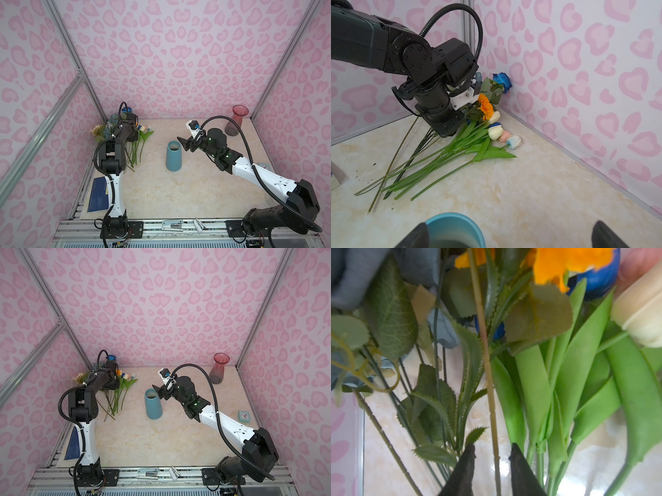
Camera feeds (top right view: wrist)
Measured point to point, the surface at <552, 136> and the flowers located at <475, 142> are 252 mm apart.
The straight-line distance between the surface at <336, 169> and the surface at <501, 1> is 599 mm.
The camera's distance to the flowers located at <475, 142> comes out to 538 mm.
